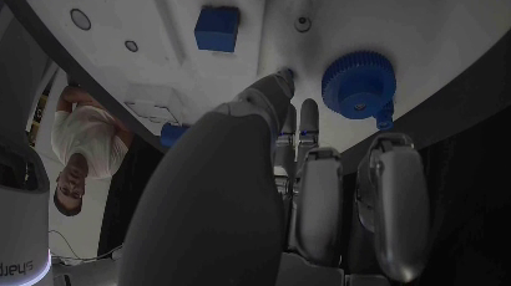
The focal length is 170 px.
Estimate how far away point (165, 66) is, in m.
0.143
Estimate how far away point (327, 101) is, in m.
0.136
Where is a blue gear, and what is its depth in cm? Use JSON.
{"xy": [358, 85], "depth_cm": 10.3}
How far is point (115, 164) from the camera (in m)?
0.809
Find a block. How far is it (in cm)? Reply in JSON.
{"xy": [217, 26], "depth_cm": 7.9}
